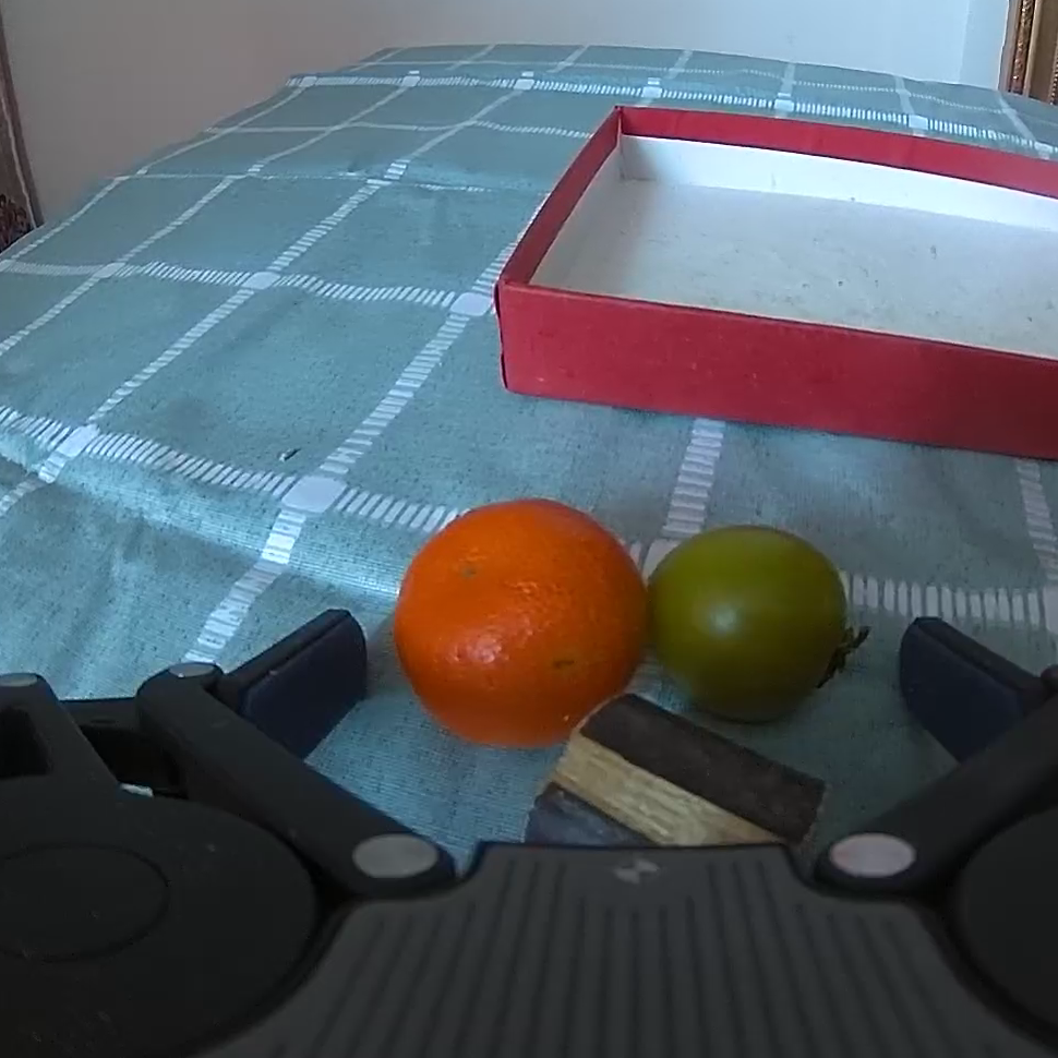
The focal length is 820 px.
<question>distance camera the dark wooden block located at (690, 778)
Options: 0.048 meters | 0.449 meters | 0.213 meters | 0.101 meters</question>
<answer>0.101 meters</answer>
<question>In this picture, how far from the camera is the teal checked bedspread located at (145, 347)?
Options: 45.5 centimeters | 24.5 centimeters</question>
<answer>24.5 centimeters</answer>
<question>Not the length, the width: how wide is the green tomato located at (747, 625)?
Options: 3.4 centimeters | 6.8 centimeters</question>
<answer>3.4 centimeters</answer>
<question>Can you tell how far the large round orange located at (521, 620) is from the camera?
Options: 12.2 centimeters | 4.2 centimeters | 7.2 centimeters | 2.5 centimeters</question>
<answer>12.2 centimeters</answer>
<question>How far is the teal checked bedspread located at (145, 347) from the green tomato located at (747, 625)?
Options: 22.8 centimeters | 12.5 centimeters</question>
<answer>22.8 centimeters</answer>
